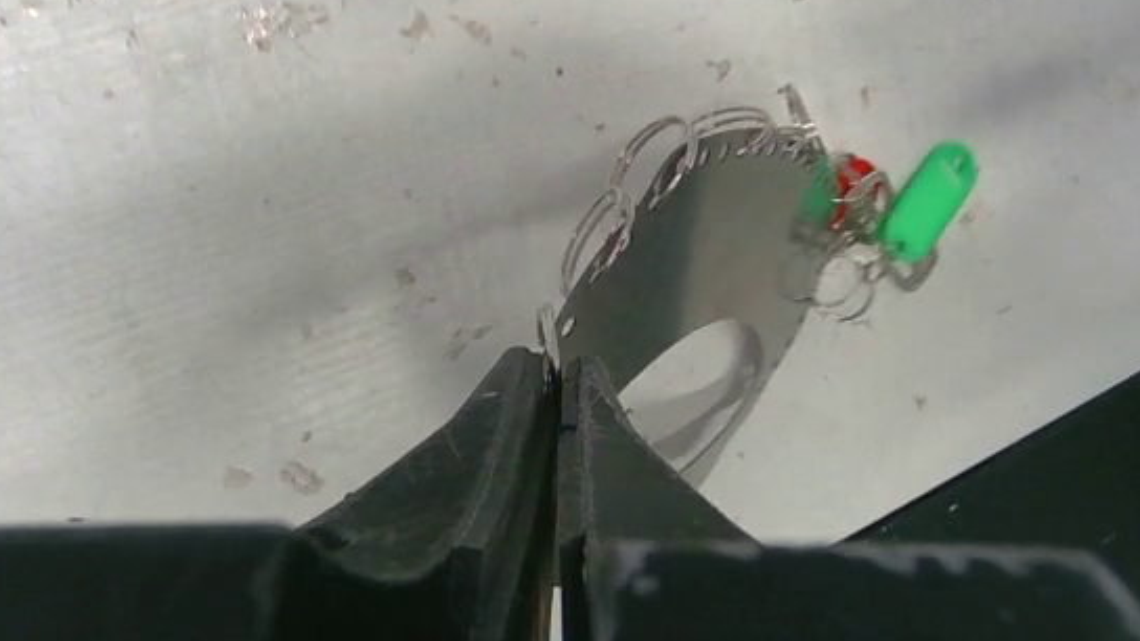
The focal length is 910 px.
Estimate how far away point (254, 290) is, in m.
0.240
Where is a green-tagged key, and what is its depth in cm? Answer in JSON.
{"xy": [935, 193], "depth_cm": 31.5}
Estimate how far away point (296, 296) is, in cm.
24.5
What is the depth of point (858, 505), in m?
0.334
